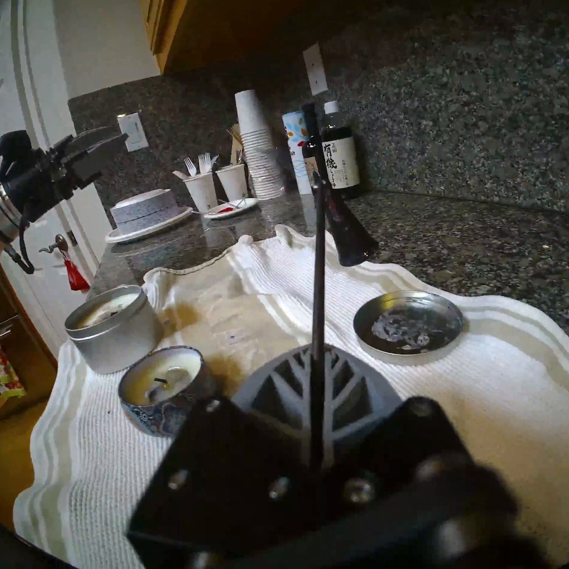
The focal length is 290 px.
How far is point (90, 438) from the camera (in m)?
0.18
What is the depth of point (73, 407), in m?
0.21
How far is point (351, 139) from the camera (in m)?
0.60
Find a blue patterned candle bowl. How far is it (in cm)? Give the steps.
Location: (162, 385)
Edges: (131, 422), (201, 353)
Size in pixels = sqrt((201 - 131)^2 + (422 - 353)^2) = 98 px
Actual size ≈ 6.1 cm
Depth = focal length * actual size / size in pixels = 290 * 6.1 / 98 = 18.1 cm
